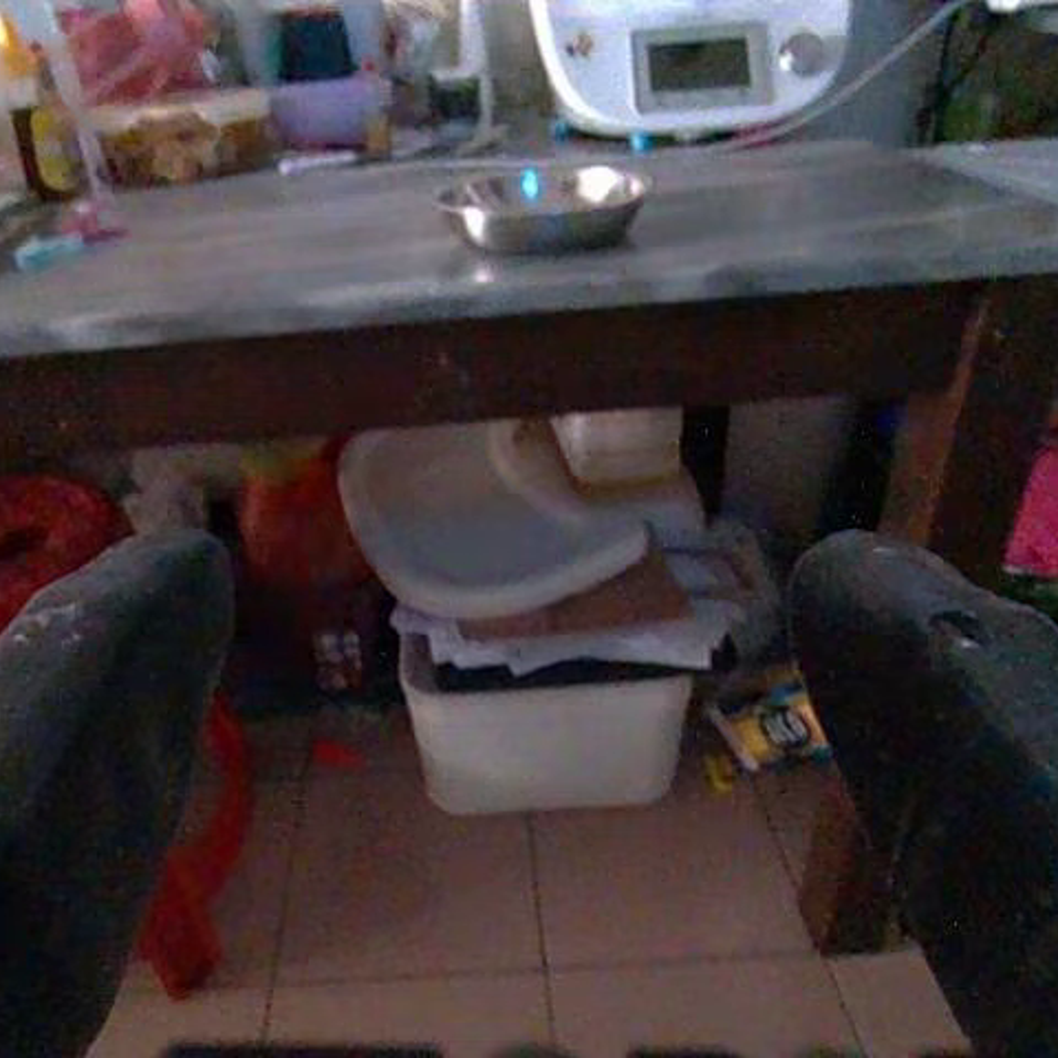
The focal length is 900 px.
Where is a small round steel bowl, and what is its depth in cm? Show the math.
Position in the image: (541, 219)
Endpoints: (439, 209), (638, 209)
Span in the image = 638 − 439 = 199 px
Actual span ≈ 11.4 cm
Depth = focal length × actual span ÷ span in the image = 900 × 11.4 ÷ 199 = 51.6 cm
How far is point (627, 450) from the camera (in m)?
1.040
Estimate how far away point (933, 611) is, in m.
0.078
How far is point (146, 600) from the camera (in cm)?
7.8
